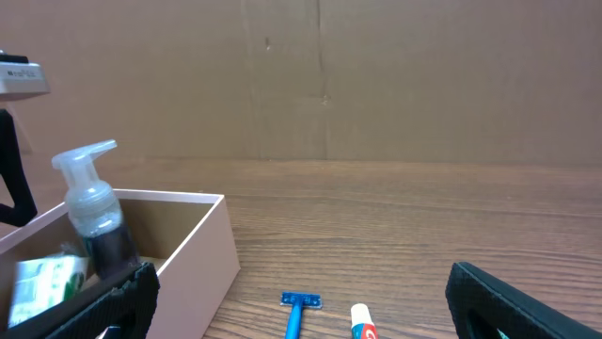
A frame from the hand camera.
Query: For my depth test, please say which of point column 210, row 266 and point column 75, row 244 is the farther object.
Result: point column 75, row 244
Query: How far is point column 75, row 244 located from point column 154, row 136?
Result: 41.1 centimetres
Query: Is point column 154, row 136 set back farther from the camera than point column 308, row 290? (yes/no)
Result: yes
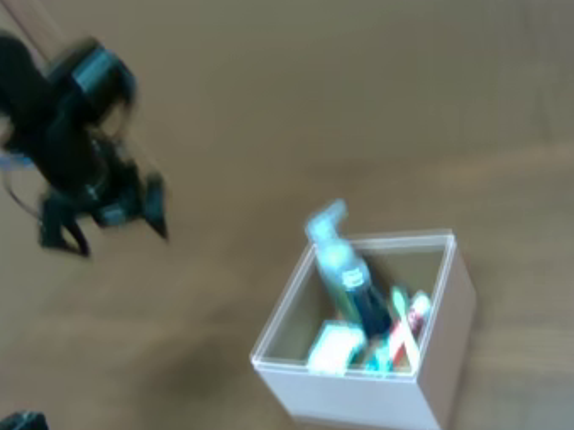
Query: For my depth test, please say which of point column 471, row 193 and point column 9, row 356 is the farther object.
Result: point column 9, row 356
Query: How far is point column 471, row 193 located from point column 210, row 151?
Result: 55.6 centimetres
